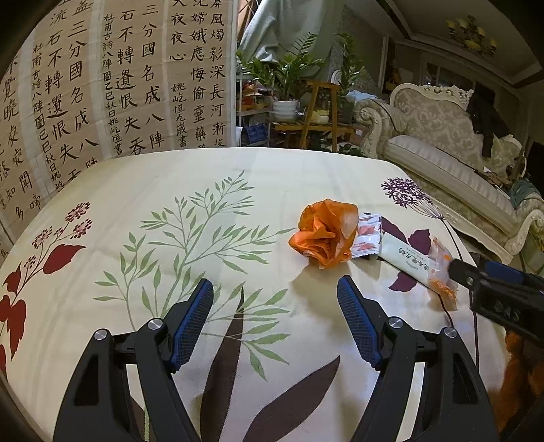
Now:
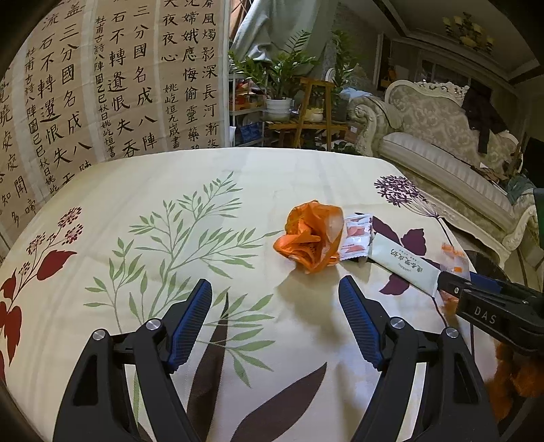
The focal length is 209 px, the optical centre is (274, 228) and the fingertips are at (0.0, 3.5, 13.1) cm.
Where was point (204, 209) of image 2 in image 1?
[216, 207]
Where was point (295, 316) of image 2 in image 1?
[308, 310]
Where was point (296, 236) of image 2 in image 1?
[311, 233]
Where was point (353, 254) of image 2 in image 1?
[364, 251]
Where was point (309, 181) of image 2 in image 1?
[318, 181]
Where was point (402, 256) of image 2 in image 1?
[409, 254]
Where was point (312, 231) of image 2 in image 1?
[326, 228]
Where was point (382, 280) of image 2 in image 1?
[391, 277]
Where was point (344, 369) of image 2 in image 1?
[355, 363]
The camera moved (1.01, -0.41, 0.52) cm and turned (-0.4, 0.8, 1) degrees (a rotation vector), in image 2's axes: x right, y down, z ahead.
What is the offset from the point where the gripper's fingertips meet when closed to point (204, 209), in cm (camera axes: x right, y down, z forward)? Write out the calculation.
Same point in image 1: (216, 207)
Lens distortion: small
Corrected for the turn = (216, 207) rotated by (0.4, -0.8, -1) degrees = (212, 206)
Disparity in x = 212 − 204 = 8 px, too small to triangulate
Depth ≈ 23.8 cm
Right of the camera ≈ -8.4 cm
Down from the camera ≈ -2.2 cm
Offset = (right, down, depth) − fingertips = (-8.4, -2.2, 23.8) − (0.0, 3.5, 13.1) = (-8.4, -5.7, 10.7) cm
Is that point where the fingertips would close? no
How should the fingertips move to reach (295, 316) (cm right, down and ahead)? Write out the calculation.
Same point in image 1: (308, 310)
Lens distortion: too large to triangulate
Depth ≈ 14.7 cm
Right of the camera ≈ 1.5 cm
Down from the camera ≈ 6.6 cm
Offset = (right, down, depth) − fingertips = (1.5, 6.6, 14.7) − (0.0, 3.5, 13.1) = (1.5, 3.1, 1.6) cm
Is that point where the fingertips would close? no
